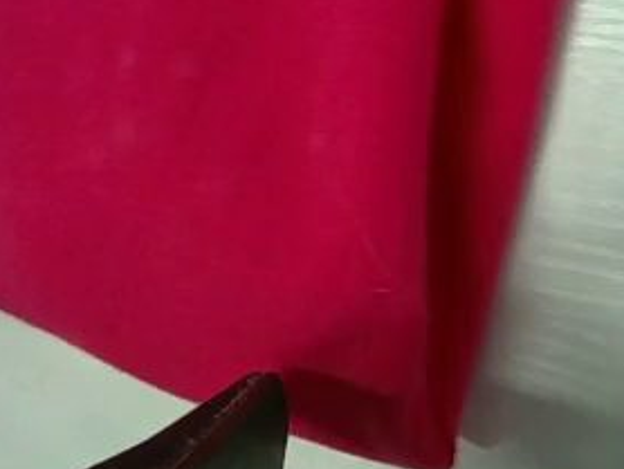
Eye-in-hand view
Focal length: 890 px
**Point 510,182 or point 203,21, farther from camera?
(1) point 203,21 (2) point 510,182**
(1) point 203,21

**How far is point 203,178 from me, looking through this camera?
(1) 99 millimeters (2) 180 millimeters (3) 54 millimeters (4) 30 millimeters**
(2) 180 millimeters

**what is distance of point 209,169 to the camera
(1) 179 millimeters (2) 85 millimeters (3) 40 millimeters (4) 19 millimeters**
(1) 179 millimeters

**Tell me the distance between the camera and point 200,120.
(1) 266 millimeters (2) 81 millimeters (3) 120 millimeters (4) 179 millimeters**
(4) 179 millimeters

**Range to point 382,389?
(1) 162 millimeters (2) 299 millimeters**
(1) 162 millimeters

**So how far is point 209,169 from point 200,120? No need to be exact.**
10 millimeters

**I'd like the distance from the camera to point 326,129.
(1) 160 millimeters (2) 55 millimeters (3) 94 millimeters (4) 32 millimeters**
(1) 160 millimeters

